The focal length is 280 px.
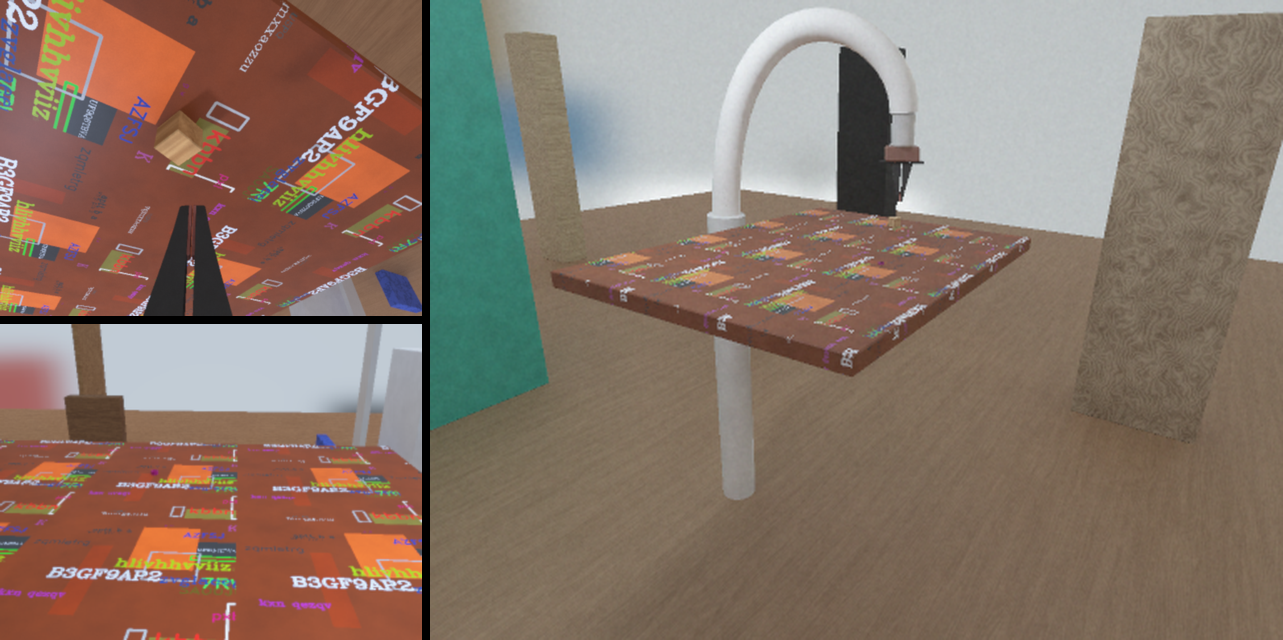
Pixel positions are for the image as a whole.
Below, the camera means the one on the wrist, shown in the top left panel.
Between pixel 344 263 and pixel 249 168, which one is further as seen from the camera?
pixel 344 263

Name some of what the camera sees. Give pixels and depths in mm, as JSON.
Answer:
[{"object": "cube", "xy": [179, 138], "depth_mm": 168}]

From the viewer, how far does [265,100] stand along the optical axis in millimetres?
177

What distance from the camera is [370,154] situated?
0.697 feet

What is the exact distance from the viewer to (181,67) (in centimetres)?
16.0

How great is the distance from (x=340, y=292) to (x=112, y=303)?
7.243 feet

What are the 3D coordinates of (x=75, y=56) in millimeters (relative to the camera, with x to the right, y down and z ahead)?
(-76, -57, 154)

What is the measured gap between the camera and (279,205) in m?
0.255

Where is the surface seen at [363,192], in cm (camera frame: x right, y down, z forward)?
(13.5, 3.1, 24.5)

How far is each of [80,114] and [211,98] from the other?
0.284ft

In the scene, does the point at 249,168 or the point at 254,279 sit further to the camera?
the point at 254,279

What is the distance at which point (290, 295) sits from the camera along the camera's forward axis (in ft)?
1.337

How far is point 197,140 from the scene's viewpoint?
176mm

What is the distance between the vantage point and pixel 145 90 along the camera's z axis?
170 mm

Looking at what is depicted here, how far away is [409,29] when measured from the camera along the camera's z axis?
0.905m

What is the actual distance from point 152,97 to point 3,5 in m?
0.084

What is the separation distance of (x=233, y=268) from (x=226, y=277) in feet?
0.088
